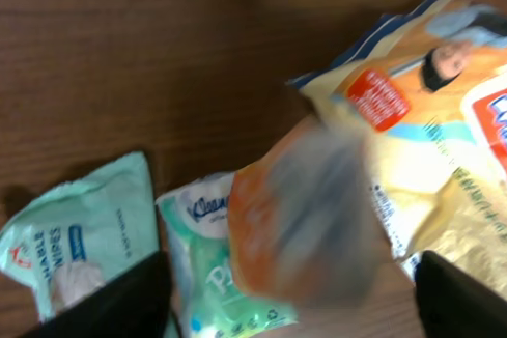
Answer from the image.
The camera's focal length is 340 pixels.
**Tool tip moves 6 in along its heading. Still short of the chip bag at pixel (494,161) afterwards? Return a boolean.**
False

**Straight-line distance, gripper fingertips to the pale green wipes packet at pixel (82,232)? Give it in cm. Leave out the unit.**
9.8

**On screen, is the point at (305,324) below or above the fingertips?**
Below

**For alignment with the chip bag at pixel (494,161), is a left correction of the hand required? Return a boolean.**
False

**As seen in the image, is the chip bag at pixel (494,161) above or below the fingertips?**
Above

